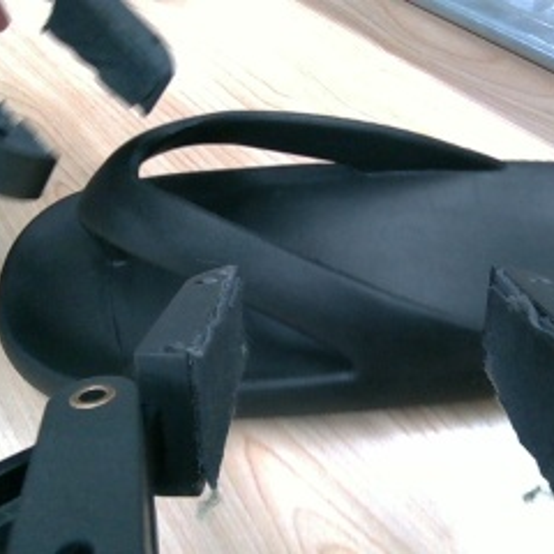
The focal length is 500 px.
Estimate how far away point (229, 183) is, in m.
0.218
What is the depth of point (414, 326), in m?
0.155
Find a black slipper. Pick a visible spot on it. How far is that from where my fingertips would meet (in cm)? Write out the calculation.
Where the fingertips would meet: at (364, 305), depth ≈ 11.2 cm
Black slipper: at (363, 238), depth ≈ 19.5 cm
Forward = object depth - fingertip depth = 19.5 - 11.2 = 8.3 cm
Right of the fingertips ≈ 0.6 cm
Down from the fingertips ≈ -2.1 cm
Total distance = √(forward² + right² + down²) = √(8.3² + 0.6² + (-2.1)²) = 8.6 cm
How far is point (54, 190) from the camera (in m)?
0.273
